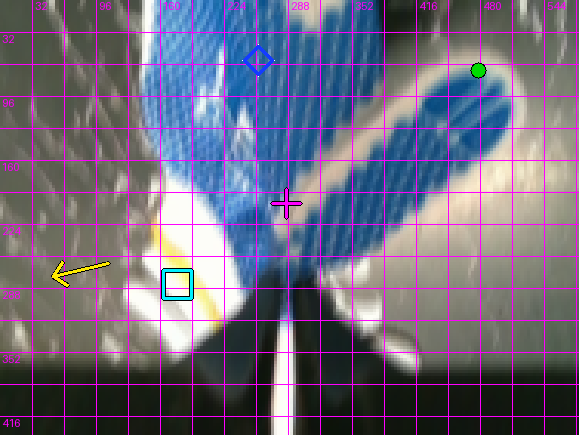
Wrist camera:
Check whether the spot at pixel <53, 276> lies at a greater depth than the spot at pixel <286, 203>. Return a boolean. True
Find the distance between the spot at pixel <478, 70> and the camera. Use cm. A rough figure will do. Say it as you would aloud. Ten centimetres.
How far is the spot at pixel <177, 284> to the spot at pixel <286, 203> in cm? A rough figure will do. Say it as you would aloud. Fifteen centimetres.
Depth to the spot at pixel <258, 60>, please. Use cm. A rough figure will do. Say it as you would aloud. Twelve centimetres.
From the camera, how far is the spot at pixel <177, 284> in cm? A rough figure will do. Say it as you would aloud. Twenty-five centimetres.
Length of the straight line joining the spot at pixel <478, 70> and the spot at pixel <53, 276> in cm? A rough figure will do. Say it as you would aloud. Twenty-seven centimetres.
